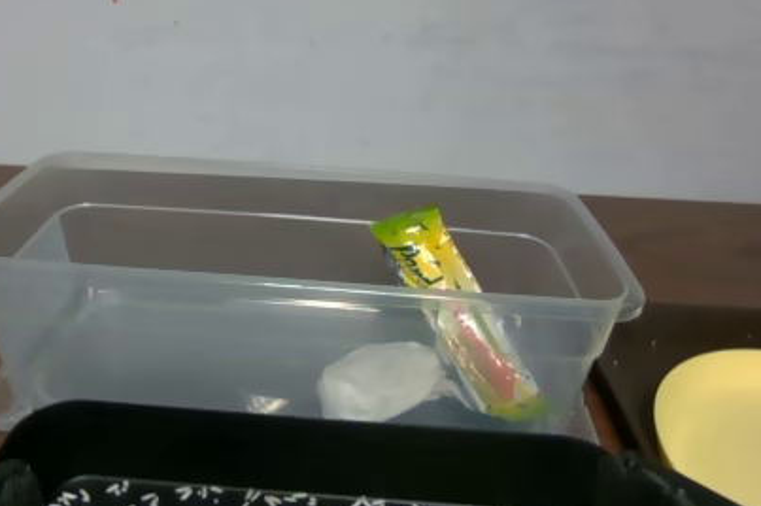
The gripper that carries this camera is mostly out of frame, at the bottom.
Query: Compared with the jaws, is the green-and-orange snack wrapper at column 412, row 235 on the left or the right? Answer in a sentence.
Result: The green-and-orange snack wrapper at column 412, row 235 lies to the gripper's right.
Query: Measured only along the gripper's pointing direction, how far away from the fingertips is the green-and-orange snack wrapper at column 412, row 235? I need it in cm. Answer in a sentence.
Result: Looking down the gripper's axis, the fingertips are behind the green-and-orange snack wrapper at column 412, row 235 by 24.5 cm.
